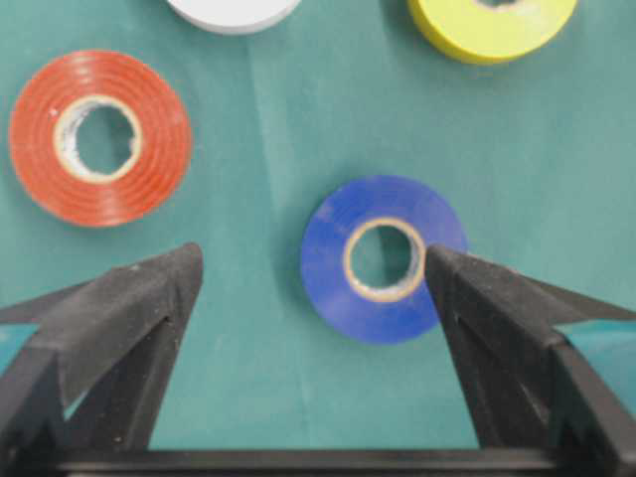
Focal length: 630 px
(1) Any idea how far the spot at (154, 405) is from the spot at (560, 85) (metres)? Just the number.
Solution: 0.246
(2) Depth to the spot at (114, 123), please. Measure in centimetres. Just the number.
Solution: 28.7
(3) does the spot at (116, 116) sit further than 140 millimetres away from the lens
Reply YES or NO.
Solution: YES
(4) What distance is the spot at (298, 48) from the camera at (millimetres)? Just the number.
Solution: 289
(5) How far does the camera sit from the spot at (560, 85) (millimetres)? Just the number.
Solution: 296
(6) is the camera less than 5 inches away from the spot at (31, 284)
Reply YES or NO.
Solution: NO
